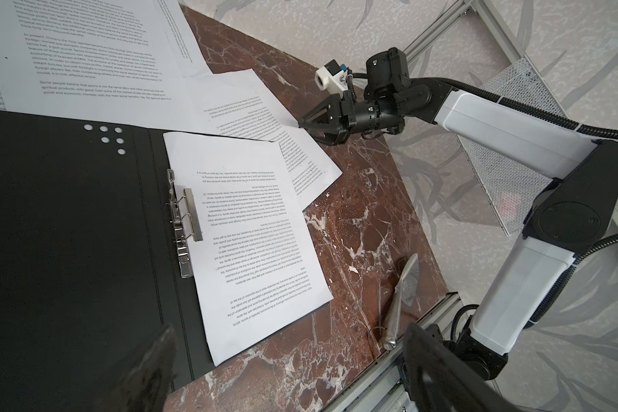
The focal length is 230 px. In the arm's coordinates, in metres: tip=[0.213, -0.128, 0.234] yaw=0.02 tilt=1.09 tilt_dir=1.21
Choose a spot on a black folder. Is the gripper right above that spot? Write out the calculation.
Black folder: pixel (74, 284)
Spot straight below the gripper: (169, 341)
Error right in the image: about -0.097 m
Error up in the image: about 0.047 m
Image right, in the arm's axes = (cos(yaw), sin(yaw)) = (cos(0.02), sin(0.02)) = (1.000, 0.020)
Image up, in the arm's axes = (-sin(yaw), cos(yaw)) = (-0.020, 1.000)
Move = error right * image right + error up * image up = -0.097 * (1.000, 0.020) + 0.047 * (-0.020, 1.000) = (-0.098, 0.045) m
Target = tip + move = (0.213, -0.128) + (-0.098, 0.045) = (0.115, -0.083) m
Length of the move = sqrt((-0.098)^2 + 0.045^2) = 0.108 m
Lined up (within 0.02 m)? 0.108 >= 0.02, so no
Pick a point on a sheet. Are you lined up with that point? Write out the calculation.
Sheet: pixel (259, 278)
Spot straight below the gripper: (169, 341)
Error right in the image: about 0.107 m
Error up in the image: about 0.077 m
Image right, in the arm's axes = (cos(yaw), sin(yaw)) = (cos(0.02), sin(0.02)) = (1.000, 0.020)
Image up, in the arm's axes = (-sin(yaw), cos(yaw)) = (-0.020, 1.000)
Move = error right * image right + error up * image up = 0.107 * (1.000, 0.020) + 0.077 * (-0.020, 1.000) = (0.105, 0.079) m
Target = tip + move = (0.213, -0.128) + (0.105, 0.079) = (0.318, -0.049) m
Length of the move = sqrt(0.105^2 + 0.079^2) = 0.131 m
Lined up (within 0.02 m)? 0.131 >= 0.02, so no
